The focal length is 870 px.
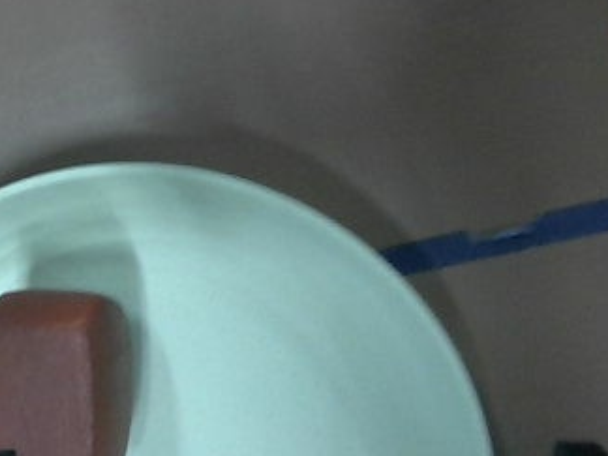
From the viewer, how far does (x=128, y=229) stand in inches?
10.35

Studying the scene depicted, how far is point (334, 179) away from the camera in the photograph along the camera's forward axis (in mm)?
266

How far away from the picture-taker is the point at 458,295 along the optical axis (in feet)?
0.896

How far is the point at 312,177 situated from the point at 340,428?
78 millimetres

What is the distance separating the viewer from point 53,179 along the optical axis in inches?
9.48

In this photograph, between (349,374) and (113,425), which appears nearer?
(113,425)

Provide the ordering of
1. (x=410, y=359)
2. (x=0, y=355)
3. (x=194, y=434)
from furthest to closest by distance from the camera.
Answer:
(x=194, y=434), (x=410, y=359), (x=0, y=355)

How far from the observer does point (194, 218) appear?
258 mm

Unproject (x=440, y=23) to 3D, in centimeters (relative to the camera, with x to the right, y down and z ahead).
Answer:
(4.0, -6.0, 25.7)

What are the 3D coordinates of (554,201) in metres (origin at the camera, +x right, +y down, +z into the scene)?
(0.074, -0.008, 0.268)

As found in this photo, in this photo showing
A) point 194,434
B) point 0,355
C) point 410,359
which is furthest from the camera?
point 194,434

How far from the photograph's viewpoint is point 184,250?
0.871 feet

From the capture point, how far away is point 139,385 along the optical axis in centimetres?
27.5

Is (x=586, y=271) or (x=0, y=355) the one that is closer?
(x=0, y=355)

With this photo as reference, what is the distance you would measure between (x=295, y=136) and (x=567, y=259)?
89mm

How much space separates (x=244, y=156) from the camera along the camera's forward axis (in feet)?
0.866

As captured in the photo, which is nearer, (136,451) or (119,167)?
(119,167)

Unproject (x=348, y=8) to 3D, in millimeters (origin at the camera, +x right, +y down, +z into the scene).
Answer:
(13, -65, 256)

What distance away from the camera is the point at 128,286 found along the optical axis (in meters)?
0.269

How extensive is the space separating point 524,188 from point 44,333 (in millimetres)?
145

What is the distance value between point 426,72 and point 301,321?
8.4 centimetres

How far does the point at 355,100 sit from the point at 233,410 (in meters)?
0.103

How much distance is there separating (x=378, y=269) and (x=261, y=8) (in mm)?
84
